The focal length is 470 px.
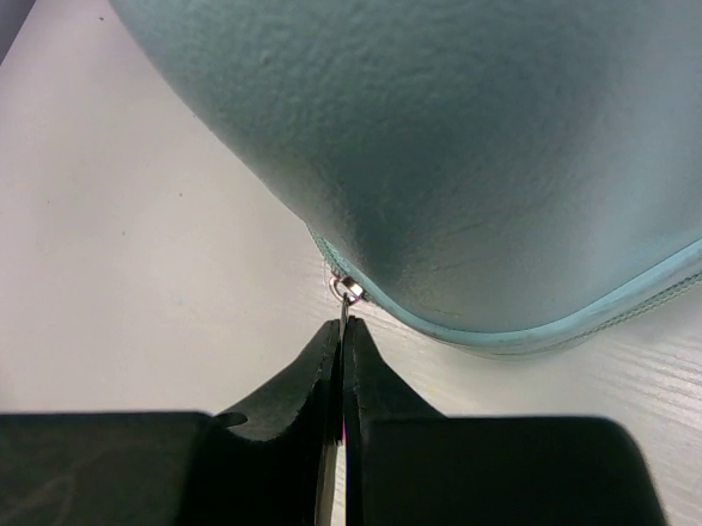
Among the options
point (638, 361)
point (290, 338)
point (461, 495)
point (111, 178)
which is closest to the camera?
point (461, 495)

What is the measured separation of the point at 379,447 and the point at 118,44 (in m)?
0.500

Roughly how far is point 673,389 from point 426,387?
11.2 cm

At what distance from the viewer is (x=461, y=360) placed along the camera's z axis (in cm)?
24.1

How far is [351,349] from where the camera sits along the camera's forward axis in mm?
116

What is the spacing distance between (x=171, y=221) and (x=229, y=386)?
0.427ft

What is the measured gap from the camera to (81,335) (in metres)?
0.345

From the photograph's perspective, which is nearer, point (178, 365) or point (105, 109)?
point (178, 365)

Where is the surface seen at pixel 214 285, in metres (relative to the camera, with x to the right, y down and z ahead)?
(-0.089, 0.015, 0.312)

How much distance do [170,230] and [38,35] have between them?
32.4cm

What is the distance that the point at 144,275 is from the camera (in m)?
0.338

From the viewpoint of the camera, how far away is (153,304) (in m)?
0.327

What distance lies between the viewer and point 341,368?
106 millimetres

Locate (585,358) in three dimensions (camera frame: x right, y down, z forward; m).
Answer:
(0.111, 0.045, 0.220)

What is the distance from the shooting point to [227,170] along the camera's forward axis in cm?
33.5

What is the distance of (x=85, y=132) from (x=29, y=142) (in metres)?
0.074

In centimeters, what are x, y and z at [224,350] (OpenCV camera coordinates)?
(-7.9, 5.5, 29.6)

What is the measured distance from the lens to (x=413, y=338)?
0.253 metres

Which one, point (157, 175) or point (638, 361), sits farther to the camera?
point (157, 175)

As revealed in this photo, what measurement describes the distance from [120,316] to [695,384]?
0.343m

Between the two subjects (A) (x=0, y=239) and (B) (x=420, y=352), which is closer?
(B) (x=420, y=352)

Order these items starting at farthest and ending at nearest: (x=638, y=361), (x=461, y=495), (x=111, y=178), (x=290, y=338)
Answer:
(x=111, y=178) → (x=290, y=338) → (x=638, y=361) → (x=461, y=495)

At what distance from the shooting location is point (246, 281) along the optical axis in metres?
0.304
